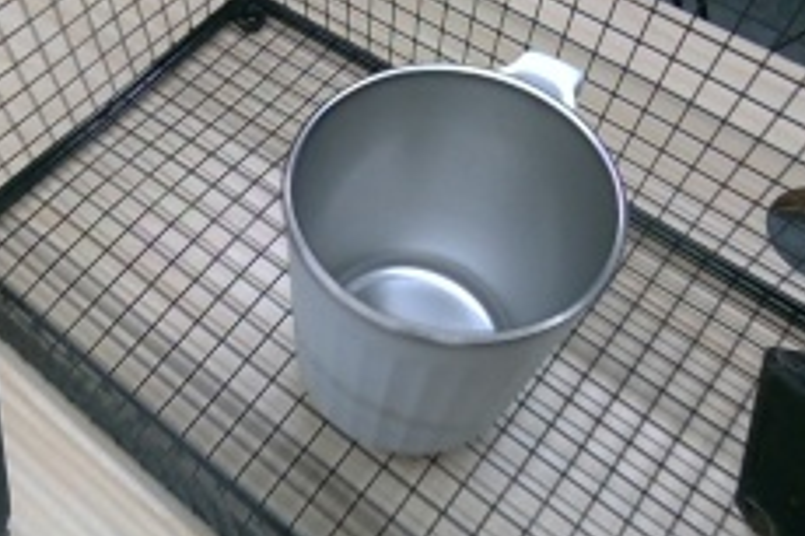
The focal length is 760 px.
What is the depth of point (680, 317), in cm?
29.9
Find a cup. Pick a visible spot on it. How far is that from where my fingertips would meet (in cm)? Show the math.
Where the fingertips would meet: at (363, 362), depth ~ 11.2 cm
Cup: at (456, 211), depth ~ 27.5 cm
Forward = object depth - fingertip depth = 27.5 - 11.2 = 16.3 cm
Right of the fingertips ~ 4.7 cm
Down from the fingertips ~ -4.5 cm
Distance = sqrt(forward**2 + right**2 + down**2) = sqrt(16.3**2 + 4.7**2 + (-4.5)**2) = 17.6 cm
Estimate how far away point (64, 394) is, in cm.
28.9
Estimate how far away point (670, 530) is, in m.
0.260
